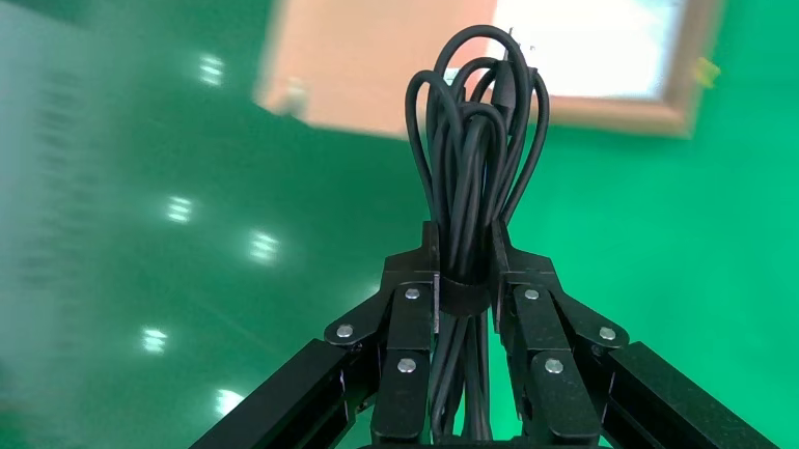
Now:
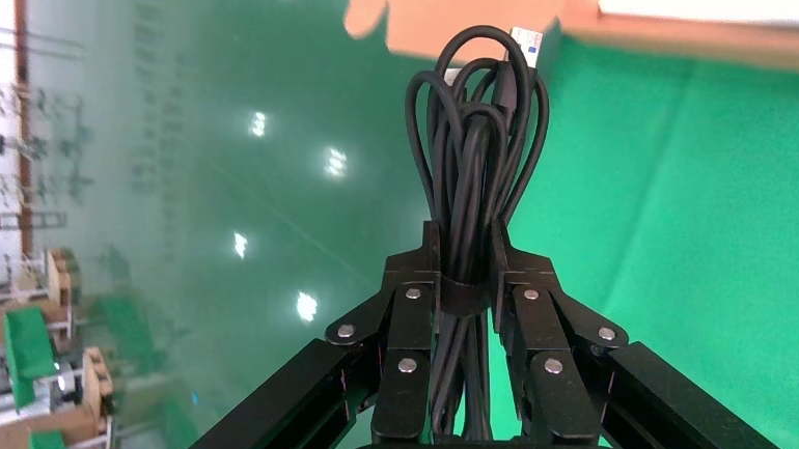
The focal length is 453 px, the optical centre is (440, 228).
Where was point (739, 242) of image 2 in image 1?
[551, 224]
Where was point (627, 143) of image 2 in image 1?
hidden
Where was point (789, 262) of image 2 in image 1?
[591, 238]
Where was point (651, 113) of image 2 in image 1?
hidden
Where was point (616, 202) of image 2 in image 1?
hidden
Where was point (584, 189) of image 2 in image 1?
hidden
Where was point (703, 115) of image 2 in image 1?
hidden
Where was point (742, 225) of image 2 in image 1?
[551, 209]
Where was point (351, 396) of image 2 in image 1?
on the gripper
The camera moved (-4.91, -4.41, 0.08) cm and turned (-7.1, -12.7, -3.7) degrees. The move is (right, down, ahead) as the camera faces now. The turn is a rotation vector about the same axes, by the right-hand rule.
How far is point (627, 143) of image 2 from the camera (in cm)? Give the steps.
Match in image 1: hidden, so can't triangulate
Depth by eye ≈ 35.1 cm
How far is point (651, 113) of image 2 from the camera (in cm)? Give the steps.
Match in image 1: hidden, so can't triangulate
Depth by eye ≈ 33.9 cm
